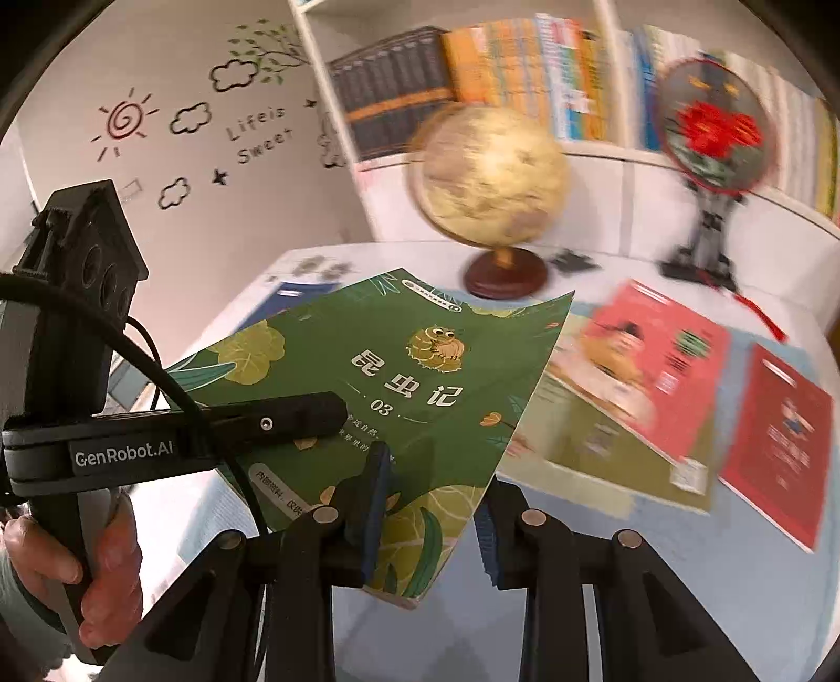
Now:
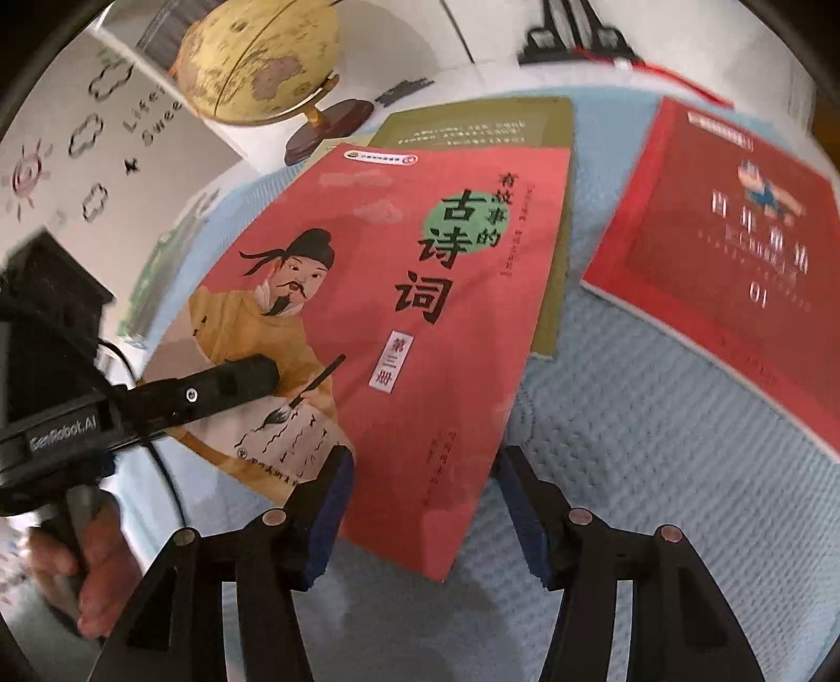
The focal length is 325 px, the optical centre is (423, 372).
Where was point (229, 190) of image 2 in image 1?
[371, 275]
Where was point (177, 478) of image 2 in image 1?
hidden
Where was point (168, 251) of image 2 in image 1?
hidden
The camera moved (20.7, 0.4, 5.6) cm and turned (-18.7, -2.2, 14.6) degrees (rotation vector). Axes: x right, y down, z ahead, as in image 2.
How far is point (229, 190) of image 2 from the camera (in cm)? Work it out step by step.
Same point in image 1: (371, 275)
Lens distortion: too large to triangulate
Estimated depth ~ 43.1 cm
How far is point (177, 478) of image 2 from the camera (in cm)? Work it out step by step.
Same point in image 1: hidden, so can't triangulate
Estimated depth ~ 21.1 cm
